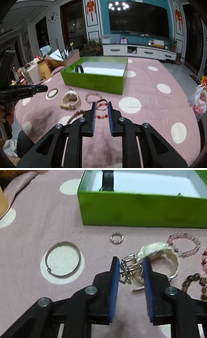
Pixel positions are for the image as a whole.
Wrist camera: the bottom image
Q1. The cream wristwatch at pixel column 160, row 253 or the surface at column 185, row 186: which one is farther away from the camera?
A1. The surface at column 185, row 186.

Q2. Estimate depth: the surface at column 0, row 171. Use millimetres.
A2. 317 millimetres.

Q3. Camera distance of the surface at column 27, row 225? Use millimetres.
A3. 284 millimetres.

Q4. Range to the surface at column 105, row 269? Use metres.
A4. 0.232 metres.

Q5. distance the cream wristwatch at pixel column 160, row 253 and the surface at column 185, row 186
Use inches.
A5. 10.2 inches.

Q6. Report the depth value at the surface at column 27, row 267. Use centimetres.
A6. 23.5 centimetres.

